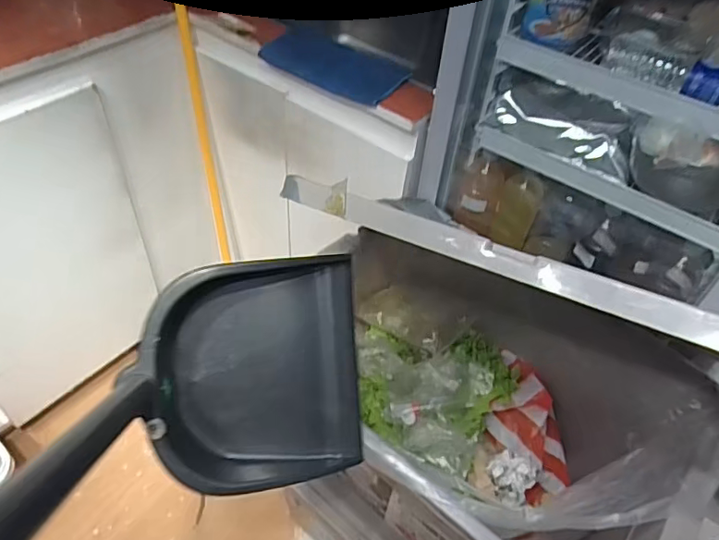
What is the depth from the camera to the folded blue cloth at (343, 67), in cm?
98.9
